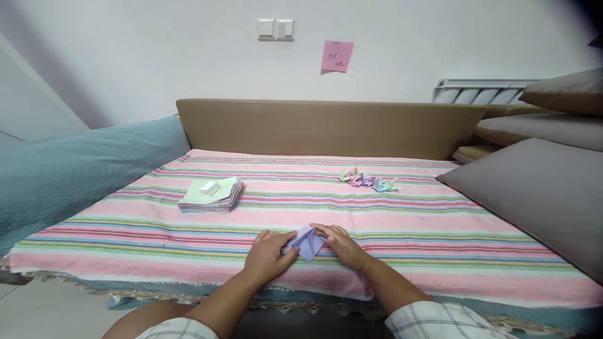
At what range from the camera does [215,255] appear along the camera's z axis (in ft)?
1.075

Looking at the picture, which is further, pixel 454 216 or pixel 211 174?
pixel 211 174

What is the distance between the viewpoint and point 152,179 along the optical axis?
23.55 inches

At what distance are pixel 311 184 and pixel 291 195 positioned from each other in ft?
0.366

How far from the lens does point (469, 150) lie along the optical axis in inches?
28.33

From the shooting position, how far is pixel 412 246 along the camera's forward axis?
35.2cm

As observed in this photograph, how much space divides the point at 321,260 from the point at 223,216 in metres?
0.291

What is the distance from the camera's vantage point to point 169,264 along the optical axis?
1.057 feet

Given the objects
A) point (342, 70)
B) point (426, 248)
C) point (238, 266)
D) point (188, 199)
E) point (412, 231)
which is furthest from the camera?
point (342, 70)

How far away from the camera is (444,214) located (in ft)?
1.418

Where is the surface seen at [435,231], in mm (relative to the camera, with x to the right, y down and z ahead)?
(362, 209, 389)

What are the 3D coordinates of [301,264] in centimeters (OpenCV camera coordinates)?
(1.2, 26.0, 31.4)

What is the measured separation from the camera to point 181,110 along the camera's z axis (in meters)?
0.806

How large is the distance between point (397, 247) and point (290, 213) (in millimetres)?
274

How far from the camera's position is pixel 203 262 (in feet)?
1.043

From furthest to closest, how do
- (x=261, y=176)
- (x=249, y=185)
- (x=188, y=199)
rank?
(x=261, y=176)
(x=249, y=185)
(x=188, y=199)

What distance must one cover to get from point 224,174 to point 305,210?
0.401 m

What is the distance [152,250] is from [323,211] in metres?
0.422

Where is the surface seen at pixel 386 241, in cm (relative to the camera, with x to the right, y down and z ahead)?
(22.1, 23.0, 36.7)

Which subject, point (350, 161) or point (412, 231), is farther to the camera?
point (350, 161)

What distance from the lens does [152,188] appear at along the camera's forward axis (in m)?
0.538

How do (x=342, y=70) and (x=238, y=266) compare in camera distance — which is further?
(x=342, y=70)

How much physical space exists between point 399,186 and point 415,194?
70mm
